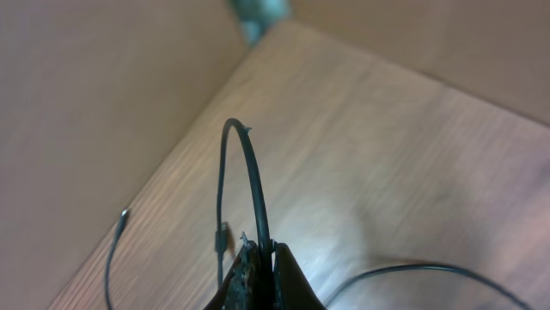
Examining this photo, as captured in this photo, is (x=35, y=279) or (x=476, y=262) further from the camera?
(x=35, y=279)

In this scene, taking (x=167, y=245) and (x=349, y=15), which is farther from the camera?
(x=167, y=245)

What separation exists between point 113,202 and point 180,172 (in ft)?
0.31

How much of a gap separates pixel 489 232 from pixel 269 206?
0.22 metres

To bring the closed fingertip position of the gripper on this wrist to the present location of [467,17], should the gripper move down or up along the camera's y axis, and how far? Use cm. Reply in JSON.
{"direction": "up", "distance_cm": 15.0}

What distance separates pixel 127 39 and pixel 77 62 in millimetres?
52

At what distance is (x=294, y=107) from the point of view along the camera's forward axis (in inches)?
14.35

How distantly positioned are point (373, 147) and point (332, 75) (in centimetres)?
11.0

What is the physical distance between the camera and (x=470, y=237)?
10.37 inches

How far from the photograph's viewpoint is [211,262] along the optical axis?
0.34 metres

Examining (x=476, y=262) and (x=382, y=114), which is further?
(x=382, y=114)

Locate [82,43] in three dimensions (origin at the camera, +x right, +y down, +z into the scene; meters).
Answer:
(-0.174, -0.101, 0.253)

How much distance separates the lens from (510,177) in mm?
267

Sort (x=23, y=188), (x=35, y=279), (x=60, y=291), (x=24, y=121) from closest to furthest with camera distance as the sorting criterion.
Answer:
(x=24, y=121) → (x=23, y=188) → (x=35, y=279) → (x=60, y=291)

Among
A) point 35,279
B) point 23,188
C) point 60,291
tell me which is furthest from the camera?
point 60,291

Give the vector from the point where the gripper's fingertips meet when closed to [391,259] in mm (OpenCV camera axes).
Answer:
(119, 72, 184)

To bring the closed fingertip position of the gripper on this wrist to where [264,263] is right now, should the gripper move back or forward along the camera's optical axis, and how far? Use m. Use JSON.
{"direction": "back", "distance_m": 0.017}

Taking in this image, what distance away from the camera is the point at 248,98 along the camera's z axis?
0.39 metres

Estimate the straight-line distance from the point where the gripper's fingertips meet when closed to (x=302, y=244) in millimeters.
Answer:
228

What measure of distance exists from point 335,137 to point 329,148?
1.5 centimetres

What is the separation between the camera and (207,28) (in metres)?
0.35

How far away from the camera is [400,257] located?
0.28 metres

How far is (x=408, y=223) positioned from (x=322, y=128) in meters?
0.14

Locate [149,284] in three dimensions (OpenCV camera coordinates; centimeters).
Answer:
(-15.9, 16.8, 35.6)

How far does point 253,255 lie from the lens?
80mm

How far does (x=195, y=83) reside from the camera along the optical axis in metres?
0.38

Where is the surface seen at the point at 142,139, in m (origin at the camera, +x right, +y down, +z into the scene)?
(-0.168, -0.017, 0.357)
